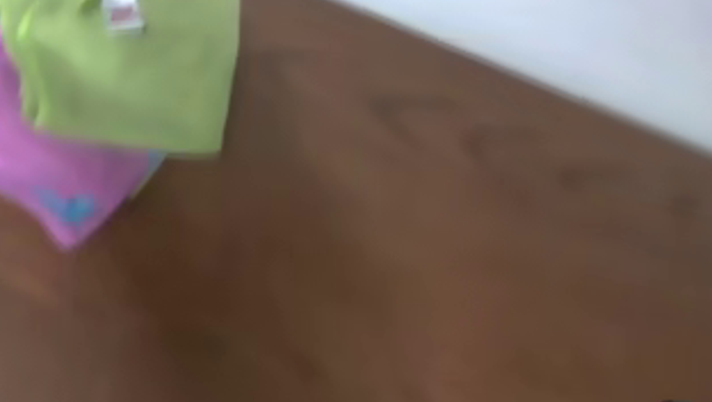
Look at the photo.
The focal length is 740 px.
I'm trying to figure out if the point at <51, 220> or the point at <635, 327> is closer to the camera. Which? The point at <51, 220>.
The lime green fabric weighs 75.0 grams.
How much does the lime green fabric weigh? 75.0 grams
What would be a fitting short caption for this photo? Folded fabric on a brown surface
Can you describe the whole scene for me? A blurry view shows a brown, wood-like surface with a plain white area in the upper right corner. At the upper left, a lime green piece of fabric with a small whitish tag lies over a pinkish-purple one that has a blue patch on it.
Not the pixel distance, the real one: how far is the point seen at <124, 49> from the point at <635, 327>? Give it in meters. ~0.51m.
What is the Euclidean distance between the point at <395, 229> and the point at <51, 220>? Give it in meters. ~0.28m.
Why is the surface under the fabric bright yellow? The surface under the fabric is brown, not bright yellow.
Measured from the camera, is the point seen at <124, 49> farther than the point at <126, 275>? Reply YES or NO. NO.
